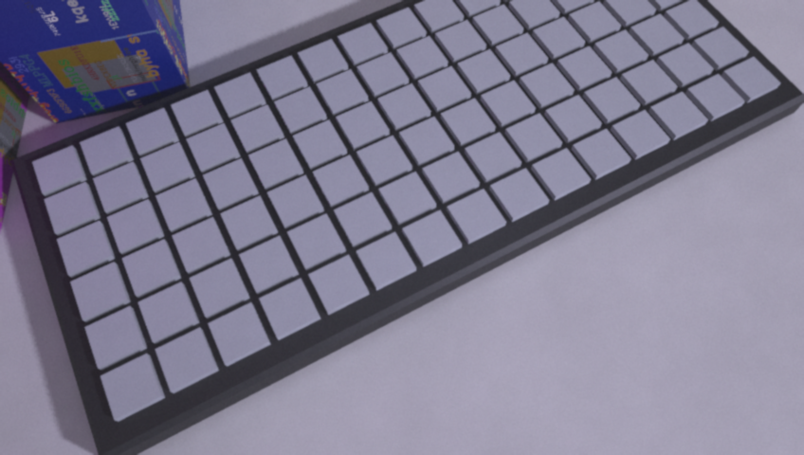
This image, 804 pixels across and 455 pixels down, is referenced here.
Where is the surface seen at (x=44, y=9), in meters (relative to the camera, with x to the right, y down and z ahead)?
(-0.127, -0.077, 0.218)

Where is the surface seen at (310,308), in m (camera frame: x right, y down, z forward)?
(-0.032, 0.028, 0.214)

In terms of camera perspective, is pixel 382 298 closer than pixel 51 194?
Yes

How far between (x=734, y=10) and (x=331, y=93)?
7.77 inches

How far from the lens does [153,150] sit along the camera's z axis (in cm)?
24.6

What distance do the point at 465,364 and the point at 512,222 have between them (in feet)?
0.181

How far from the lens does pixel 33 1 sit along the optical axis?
21.4cm

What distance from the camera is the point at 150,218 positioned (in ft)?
0.755

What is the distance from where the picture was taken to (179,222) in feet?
0.752

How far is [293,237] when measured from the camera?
226mm

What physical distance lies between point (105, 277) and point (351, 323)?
9.0cm

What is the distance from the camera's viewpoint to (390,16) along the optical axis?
27.2 cm

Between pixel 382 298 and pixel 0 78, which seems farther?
pixel 0 78

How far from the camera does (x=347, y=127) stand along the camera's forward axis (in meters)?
0.247

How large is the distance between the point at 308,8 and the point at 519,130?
0.126 m

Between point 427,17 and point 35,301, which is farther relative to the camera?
point 427,17

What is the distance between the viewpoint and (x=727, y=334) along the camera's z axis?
0.225 metres

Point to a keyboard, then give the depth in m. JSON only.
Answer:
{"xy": [362, 185], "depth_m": 0.235}
